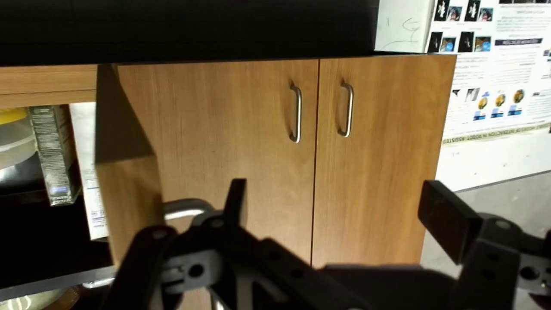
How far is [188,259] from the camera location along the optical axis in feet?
0.36

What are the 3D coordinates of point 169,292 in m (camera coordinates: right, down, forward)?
(-0.036, 0.047, 0.107)

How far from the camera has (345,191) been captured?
682 mm

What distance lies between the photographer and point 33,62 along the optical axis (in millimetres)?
712

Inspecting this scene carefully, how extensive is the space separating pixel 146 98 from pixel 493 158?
4.929 ft

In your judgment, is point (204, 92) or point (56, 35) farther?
point (56, 35)

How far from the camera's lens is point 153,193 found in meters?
0.10

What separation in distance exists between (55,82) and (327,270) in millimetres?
524

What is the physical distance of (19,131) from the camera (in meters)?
0.48

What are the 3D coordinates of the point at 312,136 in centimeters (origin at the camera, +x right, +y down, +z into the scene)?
(6.9, -3.8, 61.3)

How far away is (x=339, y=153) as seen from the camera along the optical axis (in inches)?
25.46

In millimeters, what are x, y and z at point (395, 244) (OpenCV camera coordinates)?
(295, 219, 780)

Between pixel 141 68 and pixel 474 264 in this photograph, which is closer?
pixel 474 264

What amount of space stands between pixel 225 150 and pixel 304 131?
0.15 meters

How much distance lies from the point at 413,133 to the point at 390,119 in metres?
0.07

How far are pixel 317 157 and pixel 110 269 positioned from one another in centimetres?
43.5

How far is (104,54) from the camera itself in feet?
2.47

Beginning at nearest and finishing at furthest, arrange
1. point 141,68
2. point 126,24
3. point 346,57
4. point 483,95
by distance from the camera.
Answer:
point 141,68
point 346,57
point 126,24
point 483,95

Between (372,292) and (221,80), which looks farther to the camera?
(221,80)

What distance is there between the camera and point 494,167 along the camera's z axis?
56.66 inches

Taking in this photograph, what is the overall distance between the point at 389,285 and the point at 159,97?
48.8 cm

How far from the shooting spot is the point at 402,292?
3.34 inches

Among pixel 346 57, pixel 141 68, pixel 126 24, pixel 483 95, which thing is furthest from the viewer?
pixel 483 95
